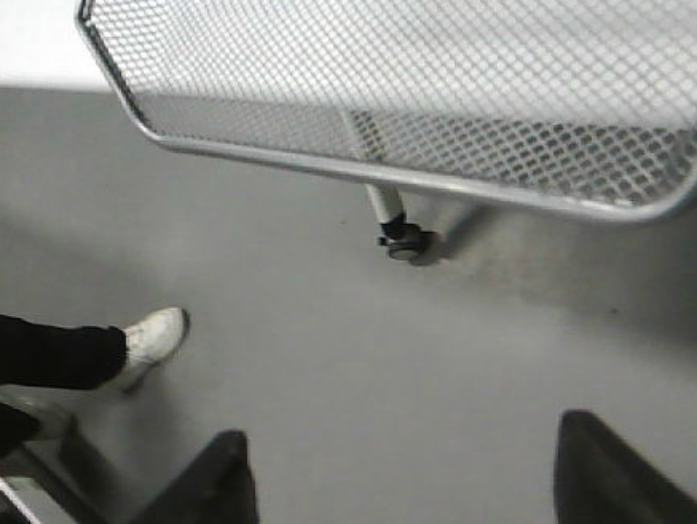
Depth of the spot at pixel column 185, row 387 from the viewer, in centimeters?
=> about 181.6 cm
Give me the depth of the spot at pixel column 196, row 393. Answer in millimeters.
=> about 1781 mm
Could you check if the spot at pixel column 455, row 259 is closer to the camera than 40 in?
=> no
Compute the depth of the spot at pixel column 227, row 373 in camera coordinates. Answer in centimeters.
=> about 172.3 cm
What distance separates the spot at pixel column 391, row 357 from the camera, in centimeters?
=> about 139.1 cm
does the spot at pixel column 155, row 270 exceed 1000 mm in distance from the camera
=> yes
